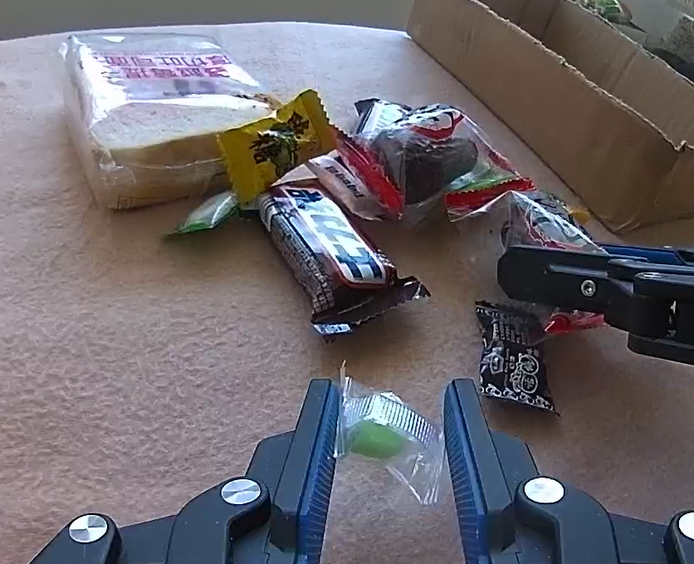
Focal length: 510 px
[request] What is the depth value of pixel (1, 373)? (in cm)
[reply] 13.2 cm
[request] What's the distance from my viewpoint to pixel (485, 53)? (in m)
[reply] 0.300 m
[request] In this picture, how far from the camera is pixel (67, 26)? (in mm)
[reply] 580 mm
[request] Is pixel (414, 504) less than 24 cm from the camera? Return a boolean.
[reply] True
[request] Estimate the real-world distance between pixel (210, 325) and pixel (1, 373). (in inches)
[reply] 2.9 in
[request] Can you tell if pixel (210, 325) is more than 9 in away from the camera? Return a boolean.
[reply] False
